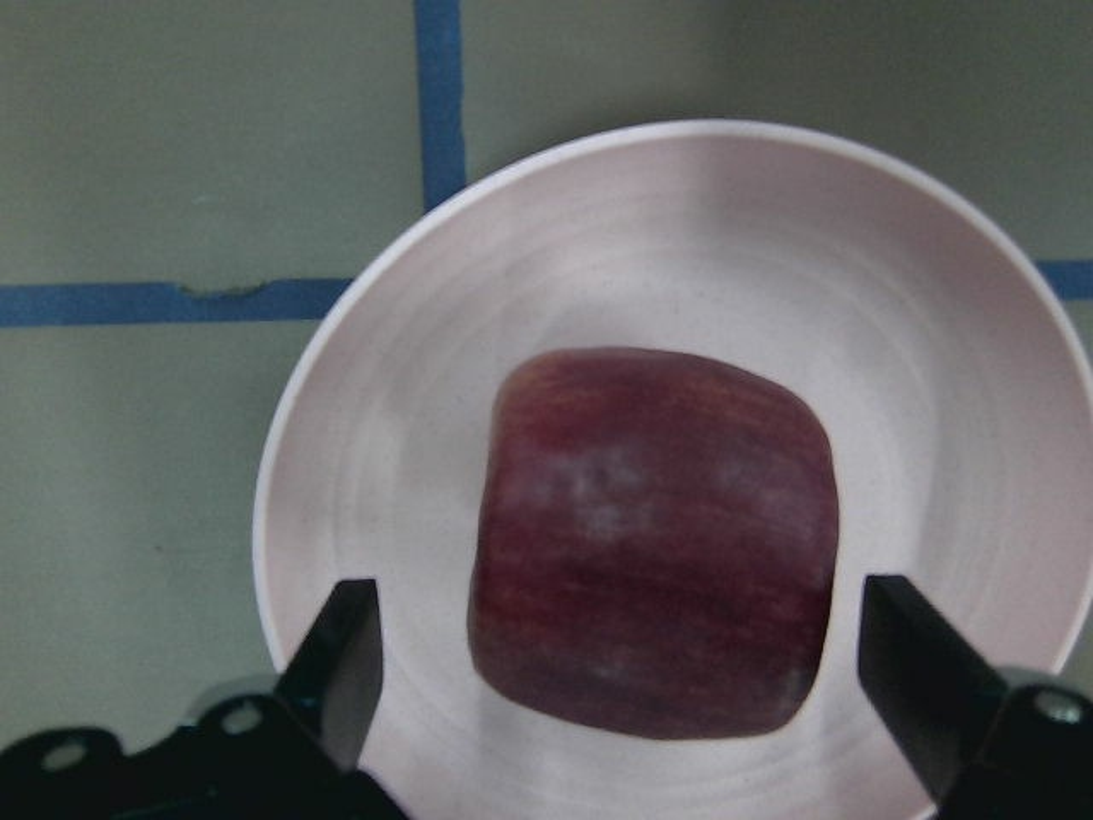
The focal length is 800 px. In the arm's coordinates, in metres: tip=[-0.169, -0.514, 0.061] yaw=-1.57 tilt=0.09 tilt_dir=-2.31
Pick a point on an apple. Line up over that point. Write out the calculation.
Apple: at (658, 520)
Spot straight below the gripper: (618, 601)
Error right in the picture ≈ 0.003 m
Error up in the picture ≈ 0.028 m
Picture right, in the arm's axes = (cos(yaw), sin(yaw)) = (cos(-1.57), sin(-1.57)) = (0.001, -1.000)
Picture up, in the arm's axes = (-sin(yaw), cos(yaw)) = (1.000, 0.001)
Move = error right × picture right + error up × picture up = 0.003 × (0.001, -1.000) + 0.028 × (1.000, 0.001) = (0.028, -0.003) m
New position = tip + move = (-0.169, -0.514) + (0.028, -0.003) = (-0.141, -0.517) m
Distance to move = √(0.028² + (-0.003)²) = 0.028 m
Lined up already (within 0.02 m)? 0.028 ≥ 0.02, so no
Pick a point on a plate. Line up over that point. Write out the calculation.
Plate: at (779, 251)
Spot straight below the gripper: (618, 601)
Error right in the picture ≈ 0.041 m
Error up in the picture ≈ 0.064 m
Picture right, in the arm's axes = (cos(yaw), sin(yaw)) = (cos(-1.57), sin(-1.57)) = (0.001, -1.000)
Picture up, in the arm's axes = (-sin(yaw), cos(yaw)) = (1.000, 0.001)
Move = error right × picture right + error up × picture up = 0.041 × (0.001, -1.000) + 0.064 × (1.000, 0.001) = (0.064, -0.041) m
New position = tip + move = (-0.169, -0.514) + (0.064, -0.041) = (-0.105, -0.555) m
Distance to move = √(0.064² + (-0.041)²) = 0.076 m
Lined up already (within 0.02 m)? 0.076 ≥ 0.02, so no
